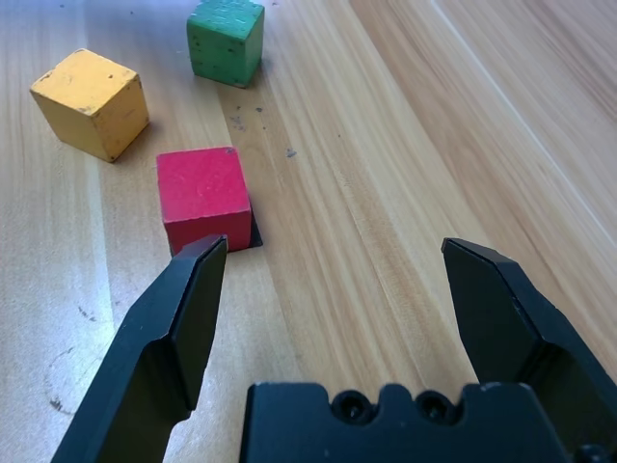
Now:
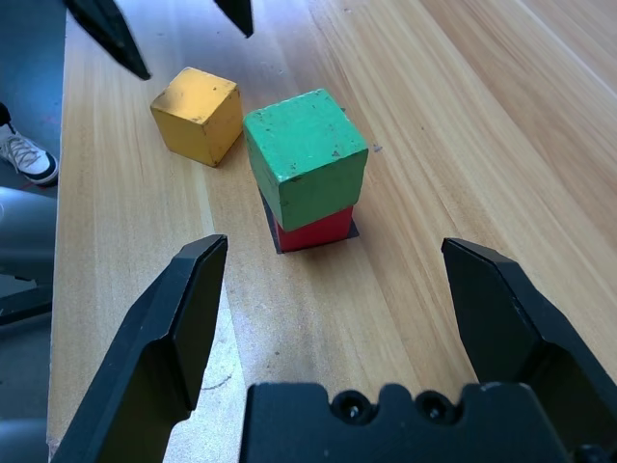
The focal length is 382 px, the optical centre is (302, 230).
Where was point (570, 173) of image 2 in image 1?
[474, 190]
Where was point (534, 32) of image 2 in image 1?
[454, 49]
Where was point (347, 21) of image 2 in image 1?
[274, 17]
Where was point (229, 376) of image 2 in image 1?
hidden
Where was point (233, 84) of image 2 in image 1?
[133, 73]
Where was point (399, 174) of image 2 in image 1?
[311, 181]
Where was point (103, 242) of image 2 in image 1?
out of view
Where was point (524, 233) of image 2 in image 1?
[427, 249]
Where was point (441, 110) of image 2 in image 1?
[359, 118]
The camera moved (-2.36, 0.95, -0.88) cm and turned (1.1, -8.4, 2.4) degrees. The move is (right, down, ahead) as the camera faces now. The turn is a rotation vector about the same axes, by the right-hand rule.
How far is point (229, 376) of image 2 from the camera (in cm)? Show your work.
Match in image 1: hidden, so can't triangulate
Depth ≈ 18.3 cm
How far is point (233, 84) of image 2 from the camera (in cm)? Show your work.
Match in image 1: (133, 73)
Lens distortion: small
With the camera's turn undone = (133, 73) rotated by (-1.1, 8.4, -2.4) degrees = (191, 95)
Disparity in x = 191 - 233 = -42 px
Pixels from centre = 191 - 302 = -111 px
Depth = (focal length × move right - pixels from centre × move ahead) / disparity = (382 × (-2.36) - (-111) × (-0.88)) / (-42) = (-901.52 - 97.68) / (-42) = -999.2 / (-42) = 23.8 cm
